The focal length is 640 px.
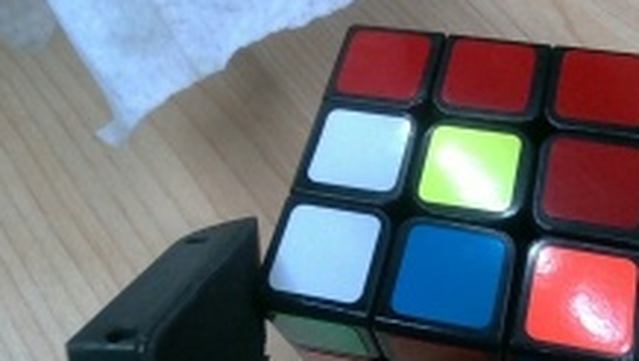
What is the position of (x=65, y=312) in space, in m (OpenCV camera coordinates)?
(-0.061, 0.033, 0.166)

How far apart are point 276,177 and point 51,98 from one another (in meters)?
0.079

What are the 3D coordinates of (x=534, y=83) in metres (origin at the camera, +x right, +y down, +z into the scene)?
(0.030, -0.014, 0.087)

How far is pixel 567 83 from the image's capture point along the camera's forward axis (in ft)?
0.280

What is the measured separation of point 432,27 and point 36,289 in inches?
5.06

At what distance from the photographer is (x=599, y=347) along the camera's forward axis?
0.220 feet

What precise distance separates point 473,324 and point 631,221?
0.077ft

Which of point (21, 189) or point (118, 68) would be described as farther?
point (21, 189)

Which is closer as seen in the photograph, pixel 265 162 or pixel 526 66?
pixel 526 66

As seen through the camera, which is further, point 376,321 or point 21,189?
point 21,189

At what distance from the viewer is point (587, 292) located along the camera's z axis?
70 mm

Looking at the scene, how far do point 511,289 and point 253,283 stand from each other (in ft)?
0.111

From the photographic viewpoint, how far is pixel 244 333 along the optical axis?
0.085 metres

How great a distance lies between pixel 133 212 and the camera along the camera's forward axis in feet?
0.584

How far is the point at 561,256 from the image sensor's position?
7.3 centimetres

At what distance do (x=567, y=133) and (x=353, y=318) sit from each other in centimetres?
3.7

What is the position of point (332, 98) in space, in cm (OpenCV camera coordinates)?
(0.2, -1.2, 9.3)

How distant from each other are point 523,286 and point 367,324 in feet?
0.063

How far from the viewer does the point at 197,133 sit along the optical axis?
0.188 m

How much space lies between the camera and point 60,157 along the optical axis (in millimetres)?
194

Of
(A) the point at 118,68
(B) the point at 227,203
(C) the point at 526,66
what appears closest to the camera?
(C) the point at 526,66

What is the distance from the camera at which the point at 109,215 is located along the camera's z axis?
179mm

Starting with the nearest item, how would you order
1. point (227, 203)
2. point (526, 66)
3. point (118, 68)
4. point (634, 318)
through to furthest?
1. point (634, 318)
2. point (526, 66)
3. point (118, 68)
4. point (227, 203)
